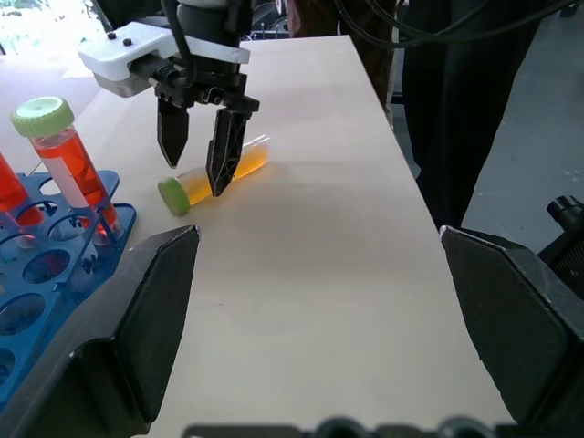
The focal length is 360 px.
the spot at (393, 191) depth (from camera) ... 0.355 m
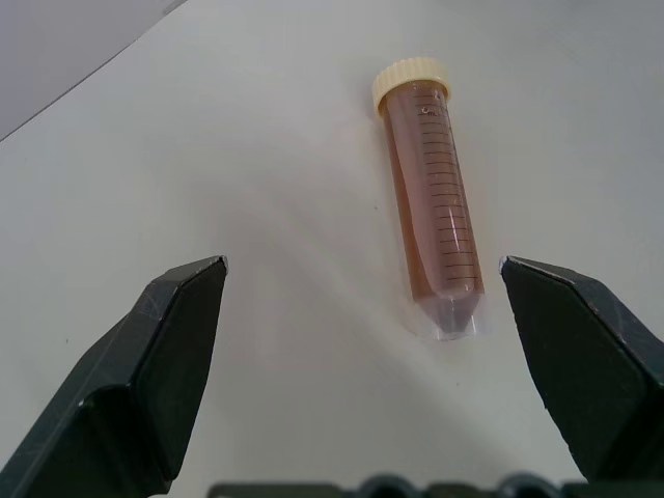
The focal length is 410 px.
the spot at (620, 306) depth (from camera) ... 0.070 m
